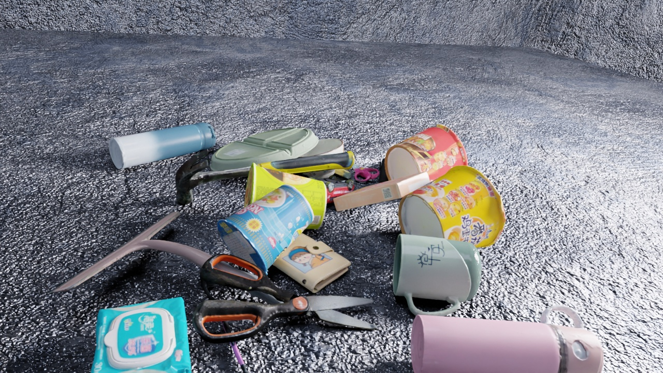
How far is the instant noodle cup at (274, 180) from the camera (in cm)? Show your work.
Opposite edges: (246, 186), (326, 207)
Physical size across the line of sight ≈ 13.4 cm
Size in pixels = √((326 - 246)² + (207 - 186)²) = 83 px
Focal length ≈ 480 px
Depth = focal length × physical size / size in pixels = 480 × 13.4 / 83 = 77.5 cm
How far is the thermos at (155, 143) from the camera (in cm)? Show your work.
Opposite edges: (109, 155), (214, 131)
Physical size across the line of sight ≈ 22.6 cm
Size in pixels = √((214 - 109)² + (155 - 131)²) = 108 px
Depth = focal length × physical size / size in pixels = 480 × 22.6 / 108 = 100.4 cm
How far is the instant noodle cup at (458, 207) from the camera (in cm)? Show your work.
Opposite edges: (398, 210), (504, 210)
Physical size across the line of sight ≈ 16.6 cm
Size in pixels = 504 - 398 = 106 px
Depth = focal length × physical size / size in pixels = 480 × 16.6 / 106 = 75.2 cm
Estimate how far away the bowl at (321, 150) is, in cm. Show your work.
Opposite edges: (307, 152), (343, 152)
Physical size across the line of sight ≈ 7.4 cm
Size in pixels = 343 - 307 = 36 px
Depth = focal length × physical size / size in pixels = 480 × 7.4 / 36 = 98.7 cm
